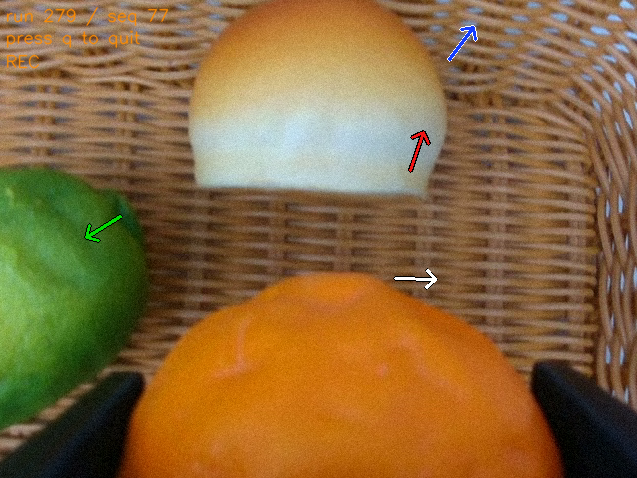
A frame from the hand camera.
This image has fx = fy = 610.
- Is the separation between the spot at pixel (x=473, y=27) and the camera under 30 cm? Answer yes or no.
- Yes
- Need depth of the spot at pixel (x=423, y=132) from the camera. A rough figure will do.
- 16 cm
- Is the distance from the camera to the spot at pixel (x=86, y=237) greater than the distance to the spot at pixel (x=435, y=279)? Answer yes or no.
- No
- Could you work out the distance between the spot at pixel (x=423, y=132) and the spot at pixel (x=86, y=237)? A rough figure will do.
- 9 cm
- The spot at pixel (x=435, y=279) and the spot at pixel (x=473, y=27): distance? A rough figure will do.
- 8 cm
